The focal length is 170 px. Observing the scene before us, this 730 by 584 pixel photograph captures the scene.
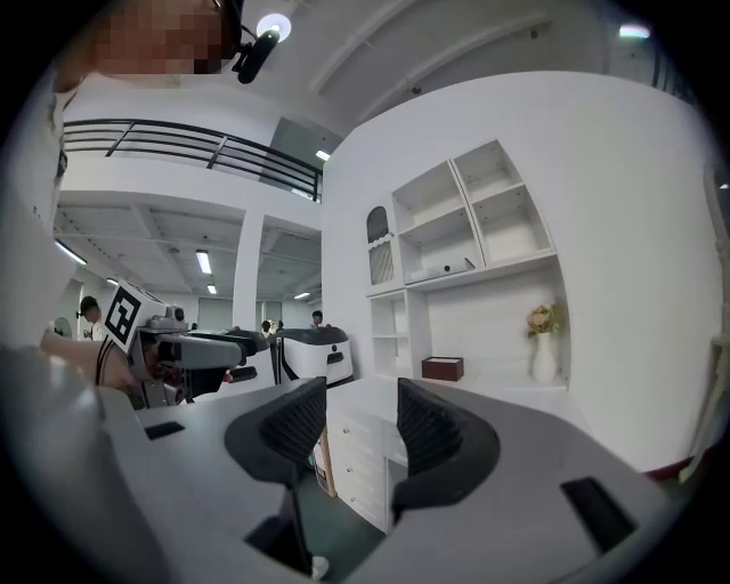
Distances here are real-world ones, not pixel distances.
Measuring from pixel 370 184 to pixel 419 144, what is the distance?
59.4cm

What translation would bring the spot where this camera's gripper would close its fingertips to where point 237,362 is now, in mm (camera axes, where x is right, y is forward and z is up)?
(-127, 50, -20)

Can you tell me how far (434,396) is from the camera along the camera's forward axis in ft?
0.268

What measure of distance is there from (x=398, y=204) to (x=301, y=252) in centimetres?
268.9

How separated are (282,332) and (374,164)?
71.36 inches

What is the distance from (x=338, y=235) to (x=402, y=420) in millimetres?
1963

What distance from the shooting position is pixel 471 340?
834 millimetres

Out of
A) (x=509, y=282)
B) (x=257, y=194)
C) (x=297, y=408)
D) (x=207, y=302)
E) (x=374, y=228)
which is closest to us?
(x=297, y=408)

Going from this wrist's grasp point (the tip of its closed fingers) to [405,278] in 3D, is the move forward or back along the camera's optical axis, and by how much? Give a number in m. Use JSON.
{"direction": "forward", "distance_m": 0.795}

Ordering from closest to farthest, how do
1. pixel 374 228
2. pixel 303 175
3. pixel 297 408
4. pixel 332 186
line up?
pixel 297 408 → pixel 374 228 → pixel 332 186 → pixel 303 175

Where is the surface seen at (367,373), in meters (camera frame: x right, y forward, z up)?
(0.055, 1.382, -0.671)

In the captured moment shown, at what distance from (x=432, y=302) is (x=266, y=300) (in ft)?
19.374

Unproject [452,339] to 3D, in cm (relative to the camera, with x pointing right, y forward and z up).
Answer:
(52.5, 91.4, -26.1)

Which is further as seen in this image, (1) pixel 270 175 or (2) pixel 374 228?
(1) pixel 270 175

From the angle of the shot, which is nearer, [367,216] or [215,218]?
[367,216]

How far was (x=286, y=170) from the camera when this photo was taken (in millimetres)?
2363

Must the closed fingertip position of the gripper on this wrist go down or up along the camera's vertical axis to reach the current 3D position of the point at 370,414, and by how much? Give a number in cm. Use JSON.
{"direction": "down", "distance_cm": 37.4}

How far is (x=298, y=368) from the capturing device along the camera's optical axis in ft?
3.607

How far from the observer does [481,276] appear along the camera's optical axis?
0.720m

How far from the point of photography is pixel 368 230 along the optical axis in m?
1.129

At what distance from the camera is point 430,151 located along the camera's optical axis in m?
1.052

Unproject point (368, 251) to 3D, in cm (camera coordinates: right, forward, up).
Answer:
(5.0, 111.4, 28.2)

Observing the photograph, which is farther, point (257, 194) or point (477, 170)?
point (257, 194)

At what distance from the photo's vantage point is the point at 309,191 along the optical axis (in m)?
2.441

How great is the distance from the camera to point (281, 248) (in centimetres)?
299.6

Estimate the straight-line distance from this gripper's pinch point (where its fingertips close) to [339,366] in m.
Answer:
1.262

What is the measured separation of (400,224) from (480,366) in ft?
3.072
